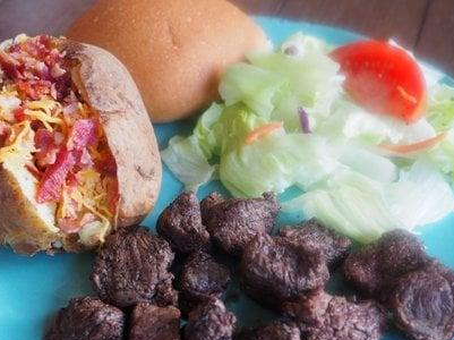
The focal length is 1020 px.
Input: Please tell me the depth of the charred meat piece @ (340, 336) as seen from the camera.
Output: I'd estimate 42.2cm.
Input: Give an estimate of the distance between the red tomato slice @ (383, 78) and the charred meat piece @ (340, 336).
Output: Somewhere around 17.3cm.
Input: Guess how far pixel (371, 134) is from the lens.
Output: Roughly 52.7cm from the viewpoint.
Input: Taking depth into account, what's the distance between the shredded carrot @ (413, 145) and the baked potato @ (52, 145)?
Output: That's roughly 18.7cm.
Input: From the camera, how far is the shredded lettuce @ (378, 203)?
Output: Looks like 49.2cm.
